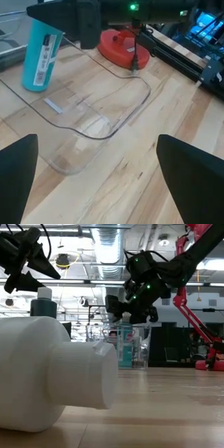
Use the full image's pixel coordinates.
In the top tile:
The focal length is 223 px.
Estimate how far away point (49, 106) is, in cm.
39.8
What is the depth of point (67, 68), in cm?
49.2
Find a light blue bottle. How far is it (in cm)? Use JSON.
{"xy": [41, 54], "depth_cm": 34.0}
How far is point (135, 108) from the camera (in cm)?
46.6
